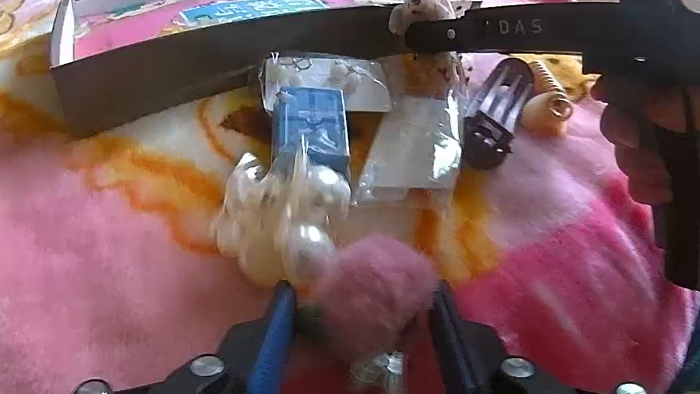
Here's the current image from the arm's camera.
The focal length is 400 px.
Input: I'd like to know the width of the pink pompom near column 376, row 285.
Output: It's about 37 mm across.
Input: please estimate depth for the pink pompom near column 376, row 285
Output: About 107 mm.
